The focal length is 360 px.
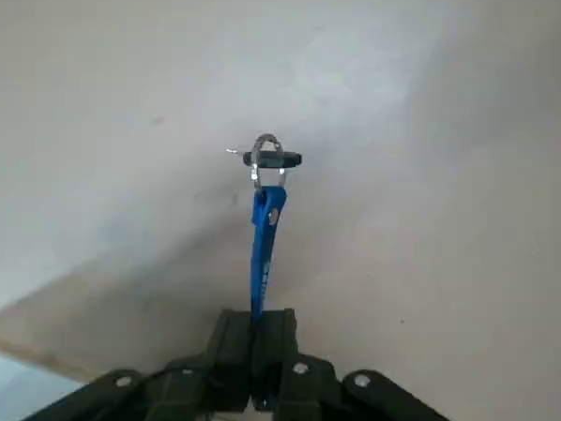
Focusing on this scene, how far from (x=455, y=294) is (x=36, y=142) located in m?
0.445

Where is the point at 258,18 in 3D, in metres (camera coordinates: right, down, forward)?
(-0.020, -0.172, 0.324)

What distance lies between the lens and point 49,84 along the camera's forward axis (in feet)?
1.091

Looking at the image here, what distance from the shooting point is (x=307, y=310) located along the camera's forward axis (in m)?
0.379

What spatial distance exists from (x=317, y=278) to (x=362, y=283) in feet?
0.155

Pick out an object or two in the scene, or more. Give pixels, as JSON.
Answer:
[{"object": "key", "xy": [265, 246]}]

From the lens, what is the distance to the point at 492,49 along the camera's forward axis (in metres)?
0.332

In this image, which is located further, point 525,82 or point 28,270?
point 28,270

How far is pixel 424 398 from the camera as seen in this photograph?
402mm

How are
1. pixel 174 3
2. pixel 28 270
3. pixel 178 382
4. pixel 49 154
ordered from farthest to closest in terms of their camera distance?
pixel 28 270, pixel 49 154, pixel 174 3, pixel 178 382

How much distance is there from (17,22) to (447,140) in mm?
406

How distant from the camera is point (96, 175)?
349 mm

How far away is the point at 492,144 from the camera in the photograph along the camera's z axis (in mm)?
348

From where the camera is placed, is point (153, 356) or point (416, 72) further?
point (153, 356)

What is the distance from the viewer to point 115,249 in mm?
364

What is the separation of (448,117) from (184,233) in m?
0.279

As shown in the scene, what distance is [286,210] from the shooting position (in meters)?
0.357

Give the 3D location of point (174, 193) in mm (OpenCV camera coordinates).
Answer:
(-103, -16, 354)
